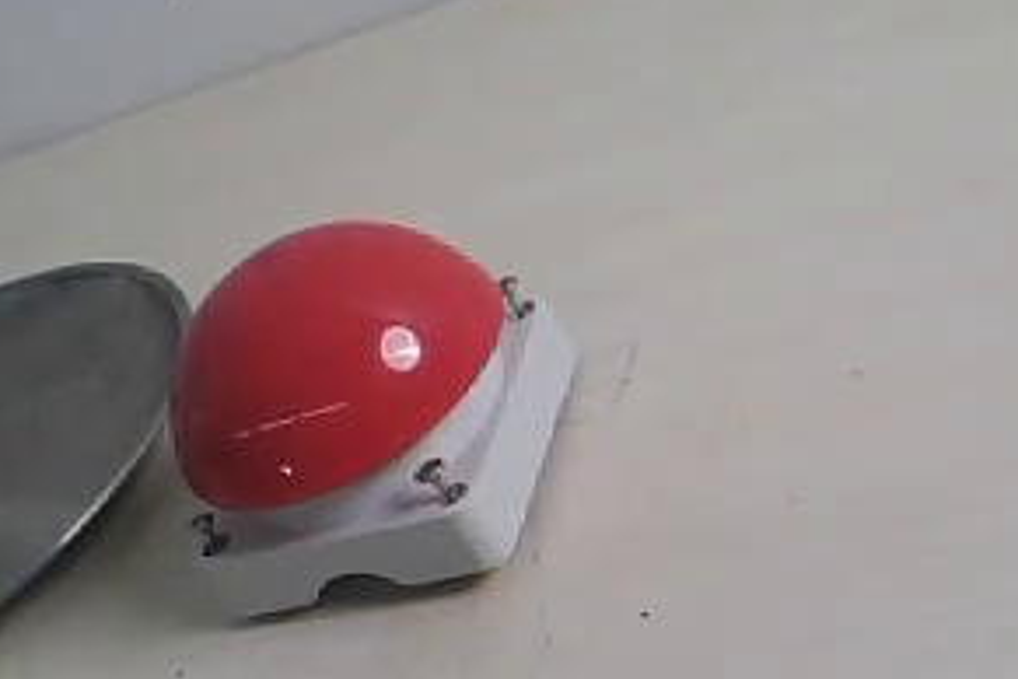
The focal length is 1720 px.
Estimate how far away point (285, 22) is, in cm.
73.0
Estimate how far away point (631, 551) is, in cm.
40.7
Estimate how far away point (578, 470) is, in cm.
43.8
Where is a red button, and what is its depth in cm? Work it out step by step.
Position in the image: (344, 341)
Edges: (172, 433), (488, 275)
Apparent size = sqrt((488 - 172)^2 + (433 - 275)^2) = 353 px
Real size: about 8.8 cm
Distance = focal length * real size / apparent size = 1720 * 8.8 / 353 = 42.9 cm
